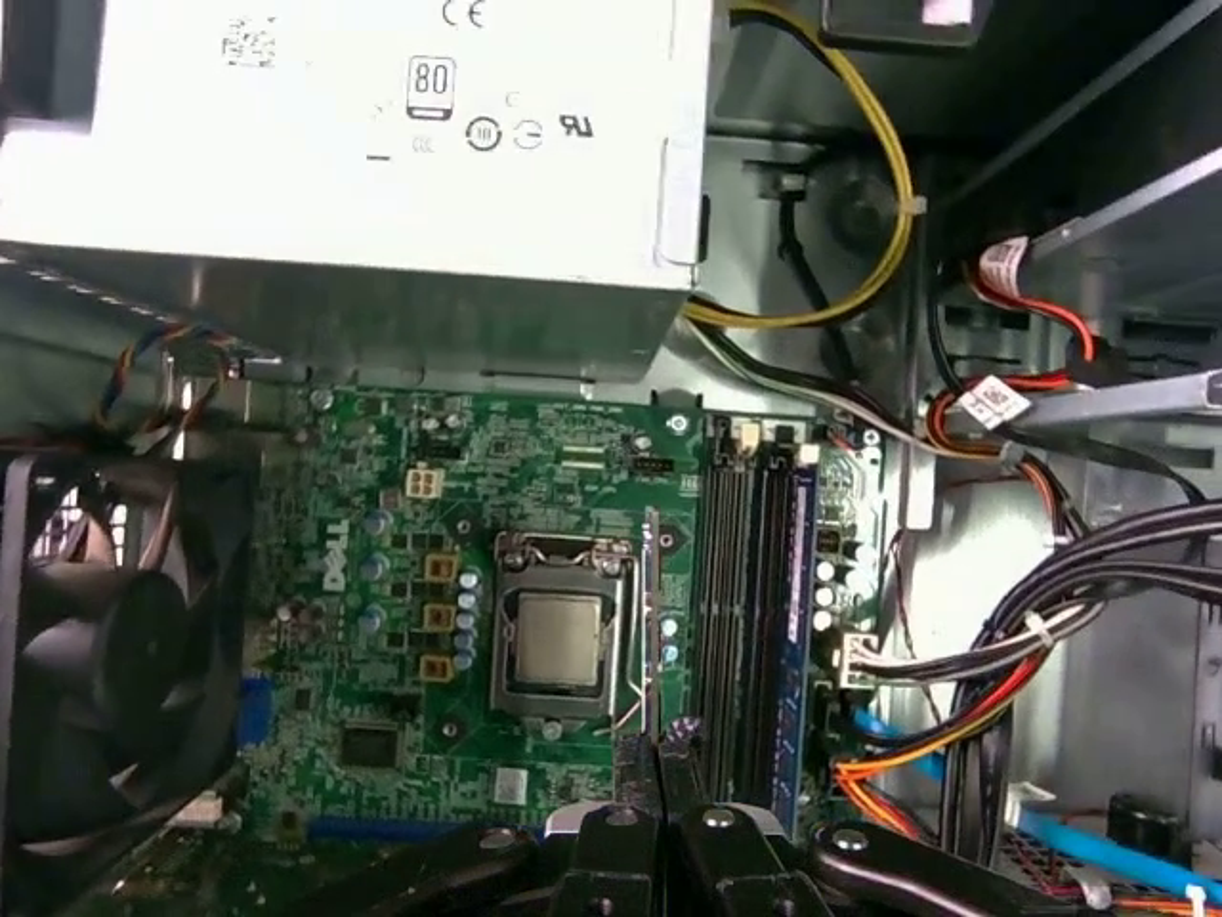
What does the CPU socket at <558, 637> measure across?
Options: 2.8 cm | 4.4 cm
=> 4.4 cm
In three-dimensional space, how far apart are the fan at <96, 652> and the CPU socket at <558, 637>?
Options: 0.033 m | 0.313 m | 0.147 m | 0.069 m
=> 0.147 m
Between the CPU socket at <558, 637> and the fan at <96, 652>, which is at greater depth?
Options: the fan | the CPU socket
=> the CPU socket
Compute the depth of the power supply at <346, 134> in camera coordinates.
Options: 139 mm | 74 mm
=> 139 mm
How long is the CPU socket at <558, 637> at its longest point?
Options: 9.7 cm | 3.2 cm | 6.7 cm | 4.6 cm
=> 6.7 cm
